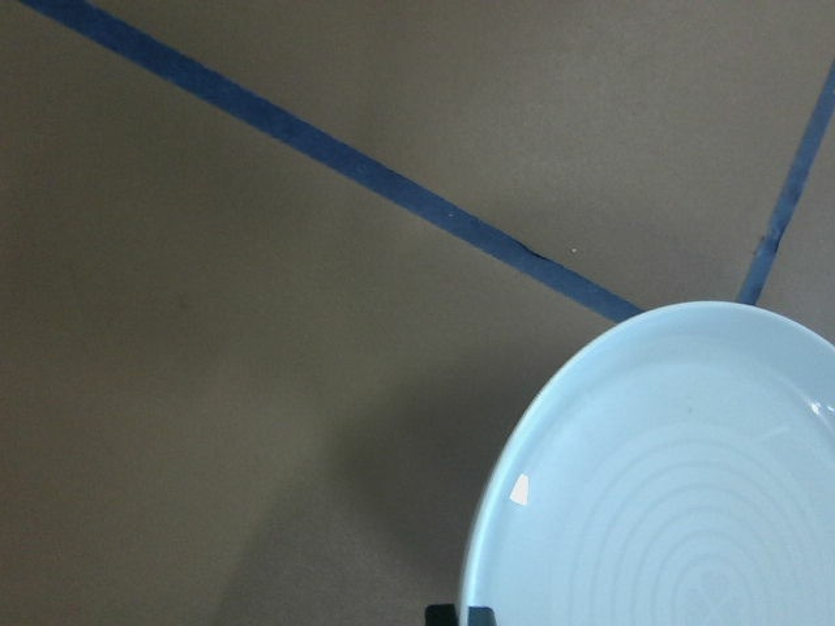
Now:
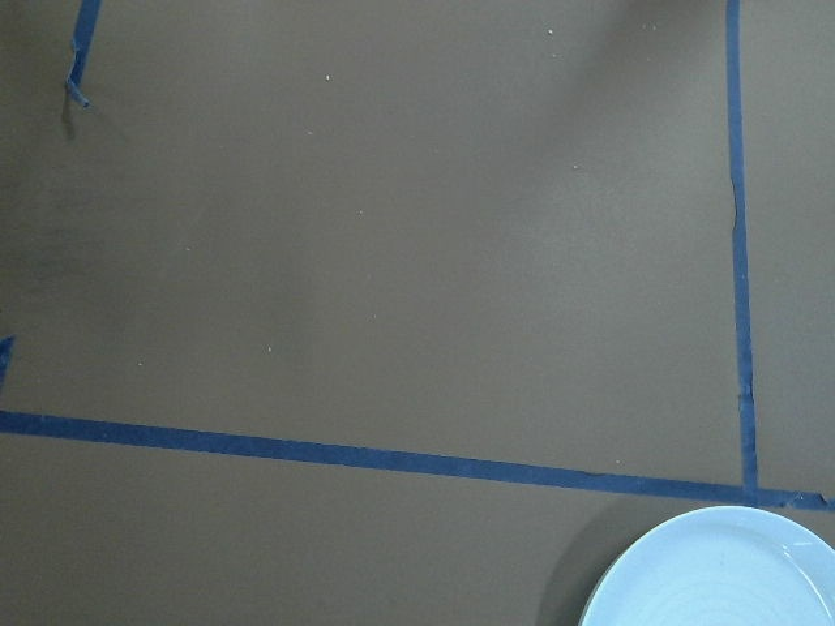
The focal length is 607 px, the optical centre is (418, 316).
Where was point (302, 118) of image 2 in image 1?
out of view
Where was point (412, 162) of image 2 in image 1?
out of view
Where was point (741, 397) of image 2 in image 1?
[764, 240]
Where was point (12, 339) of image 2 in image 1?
out of view
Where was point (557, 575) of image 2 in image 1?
[433, 362]
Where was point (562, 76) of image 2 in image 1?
out of view
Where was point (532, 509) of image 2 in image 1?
[434, 264]
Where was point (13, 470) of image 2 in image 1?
out of view
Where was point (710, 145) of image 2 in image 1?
out of view
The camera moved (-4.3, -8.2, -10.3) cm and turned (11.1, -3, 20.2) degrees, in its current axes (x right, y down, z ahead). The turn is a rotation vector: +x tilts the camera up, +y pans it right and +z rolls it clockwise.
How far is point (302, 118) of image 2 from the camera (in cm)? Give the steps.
Match in image 1: out of view, so can't triangulate
Depth ≈ 34.5 cm
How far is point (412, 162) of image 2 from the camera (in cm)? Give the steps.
Match in image 1: out of view, so can't triangulate
Depth ≈ 35.2 cm
